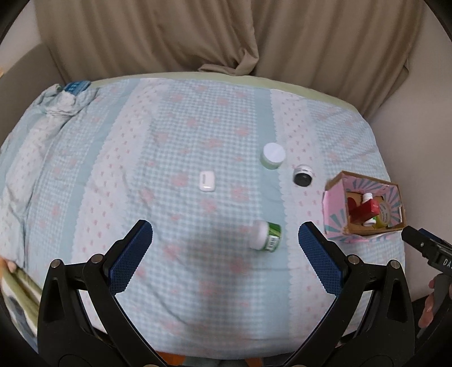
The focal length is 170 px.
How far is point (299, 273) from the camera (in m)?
0.366
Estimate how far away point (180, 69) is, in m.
0.821
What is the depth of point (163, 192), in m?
0.450
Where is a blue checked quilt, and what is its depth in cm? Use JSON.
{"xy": [96, 161], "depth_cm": 47.4}
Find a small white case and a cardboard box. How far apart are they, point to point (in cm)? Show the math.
Small white case: at (206, 176), depth ≈ 47.8 cm
Cardboard box: at (336, 192), depth ≈ 42.0 cm
Difference across the image ≈ 37.3 cm
Depth difference = 47.8 - 42.0 = 5.8 cm
Total distance = √(difference across the image² + depth difference²) = √(37.3² + 5.8²) = 37.7 cm
